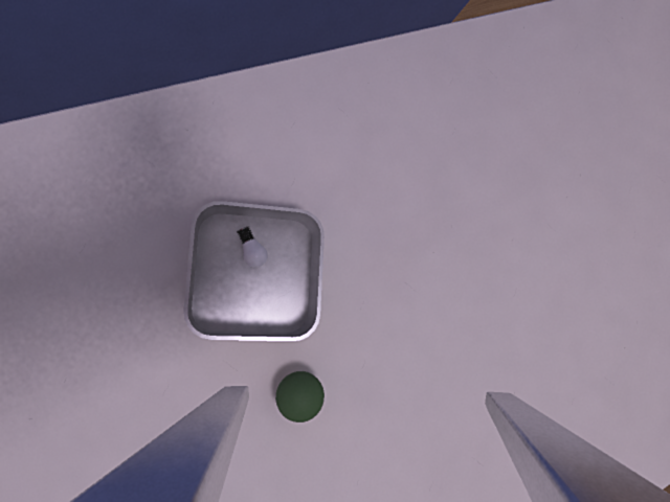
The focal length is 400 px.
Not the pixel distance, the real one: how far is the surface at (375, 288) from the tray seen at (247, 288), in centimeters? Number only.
11.7
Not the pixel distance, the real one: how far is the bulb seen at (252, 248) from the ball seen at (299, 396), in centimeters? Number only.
12.3
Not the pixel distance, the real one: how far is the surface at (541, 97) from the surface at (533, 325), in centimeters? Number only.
25.3
